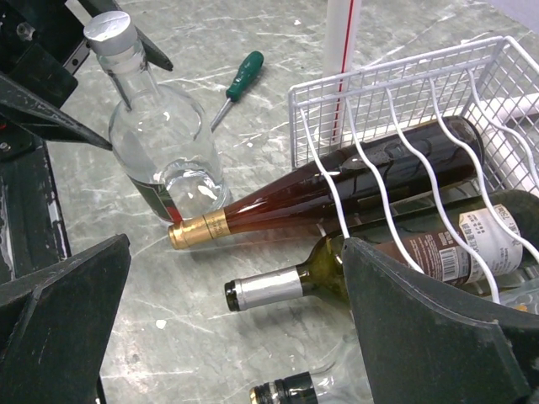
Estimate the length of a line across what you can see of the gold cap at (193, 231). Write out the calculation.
True size ~ 6.0 cm
Endpoints: (170, 239), (226, 221)
Size in the image = sqrt((226 - 170)**2 + (239 - 221)**2) = 59 px
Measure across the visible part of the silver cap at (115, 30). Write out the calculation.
True size ~ 3.0 cm
Endpoints: (90, 43), (131, 22)
Size in the image = sqrt((131 - 90)**2 + (43 - 22)**2) = 46 px
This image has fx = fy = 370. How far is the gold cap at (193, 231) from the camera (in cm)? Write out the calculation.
Distance from the camera = focal length * true size / size in the image = 370 * 6.0 / 59 = 37.6 cm
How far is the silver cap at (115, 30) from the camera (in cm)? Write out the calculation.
Distance from the camera = focal length * true size / size in the image = 370 * 3.0 / 46 = 24.1 cm
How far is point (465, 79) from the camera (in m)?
0.441
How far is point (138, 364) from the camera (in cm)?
36.0
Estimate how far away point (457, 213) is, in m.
0.317
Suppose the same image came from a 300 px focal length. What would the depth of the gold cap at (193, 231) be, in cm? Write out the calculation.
Distance from the camera = focal length * true size / size in the image = 300 * 6.0 / 59 = 30.5 cm
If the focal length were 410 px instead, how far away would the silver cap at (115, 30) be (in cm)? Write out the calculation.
Distance from the camera = focal length * true size / size in the image = 410 * 3.0 / 46 = 26.7 cm
